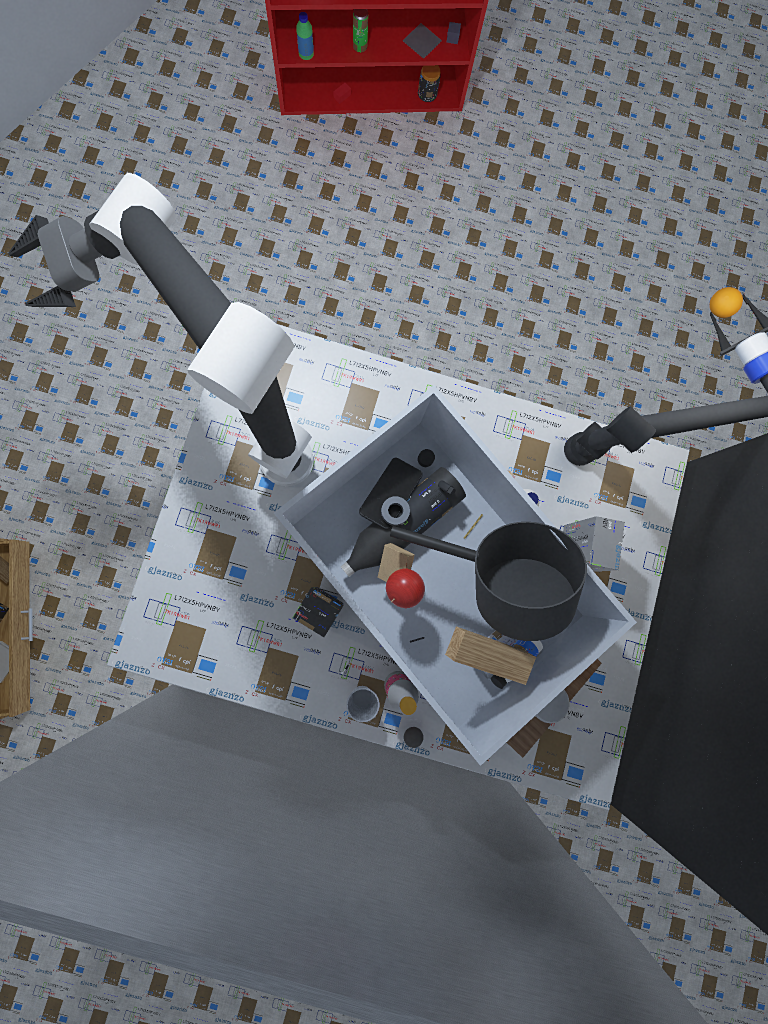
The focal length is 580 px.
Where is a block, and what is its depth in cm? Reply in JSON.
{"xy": [490, 655], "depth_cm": 108.9}
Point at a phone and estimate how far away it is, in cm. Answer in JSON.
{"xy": [389, 487], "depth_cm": 125.8}
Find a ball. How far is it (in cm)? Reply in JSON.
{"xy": [413, 737], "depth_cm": 123.1}
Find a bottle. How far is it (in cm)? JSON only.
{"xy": [401, 692], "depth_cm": 111.2}
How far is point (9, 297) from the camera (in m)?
2.193
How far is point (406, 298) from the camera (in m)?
2.290
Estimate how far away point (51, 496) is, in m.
2.111
